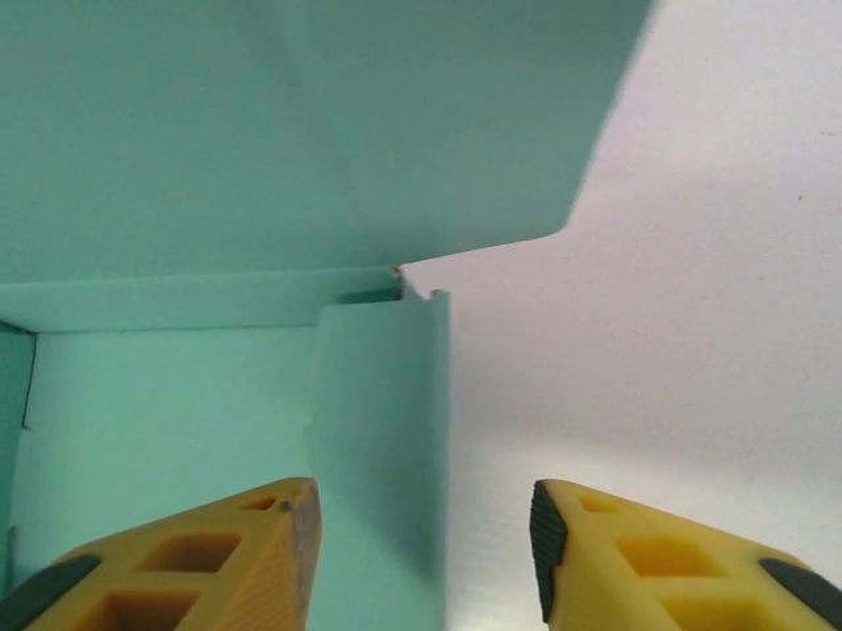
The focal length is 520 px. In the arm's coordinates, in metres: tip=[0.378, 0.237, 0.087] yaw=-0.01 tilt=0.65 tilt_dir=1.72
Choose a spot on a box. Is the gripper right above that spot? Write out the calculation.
Box: pixel (167, 281)
Going straight down, the gripper lands at: (454, 469)
Error right in the image ≈ -0.064 m
Error up in the image ≈ 0.049 m
Image right, in the arm's axes = (cos(yaw), sin(yaw)) = (cos(-0.01), sin(-0.01)) = (1.000, -0.010)
Image up, in the arm's axes = (-sin(yaw), cos(yaw)) = (0.010, 1.000)
Move = error right × image right + error up × image up = -0.064 × (1.000, -0.010) + 0.049 × (0.010, 1.000) = (-0.064, 0.050) m
Goal = tip + move = (0.378, 0.237) + (-0.064, 0.050) = (0.314, 0.287) m
Distance to move = √((-0.064)² + 0.050²) = 0.081 m
Lined up (within 0.02 m)? 0.081 ≥ 0.02, so no
